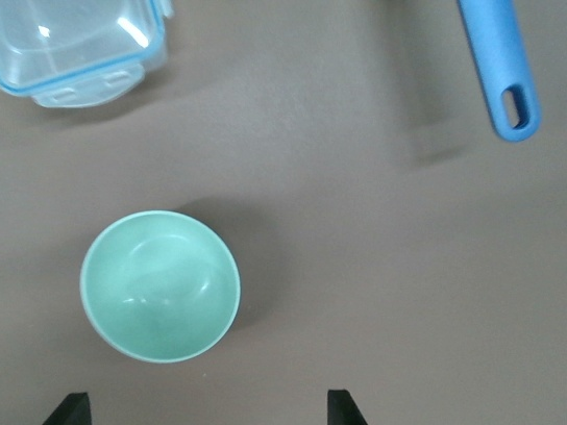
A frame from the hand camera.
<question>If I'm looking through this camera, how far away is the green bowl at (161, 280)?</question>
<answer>approximately 38cm</answer>
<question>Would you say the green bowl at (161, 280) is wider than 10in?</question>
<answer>no</answer>
